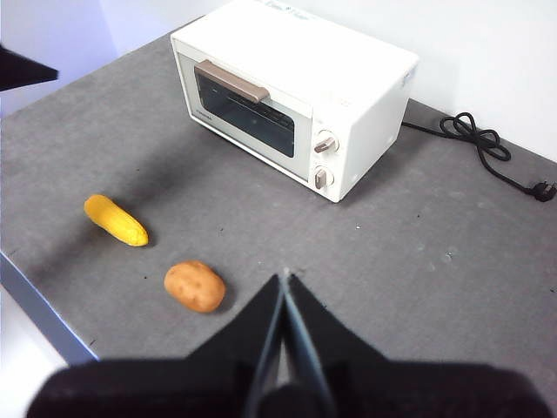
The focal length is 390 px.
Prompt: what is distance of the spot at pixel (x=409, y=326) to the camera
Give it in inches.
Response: About 22.2 inches from the camera.

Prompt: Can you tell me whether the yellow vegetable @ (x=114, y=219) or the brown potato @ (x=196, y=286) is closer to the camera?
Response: That would be the brown potato.

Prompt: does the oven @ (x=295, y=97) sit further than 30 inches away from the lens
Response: No

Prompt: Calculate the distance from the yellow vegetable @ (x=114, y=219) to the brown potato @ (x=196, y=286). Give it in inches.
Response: approx 7.8 inches

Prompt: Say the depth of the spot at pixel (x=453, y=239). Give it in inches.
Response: About 25.9 inches from the camera.

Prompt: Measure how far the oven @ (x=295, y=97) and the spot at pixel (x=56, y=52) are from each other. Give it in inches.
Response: Close to 50.8 inches.

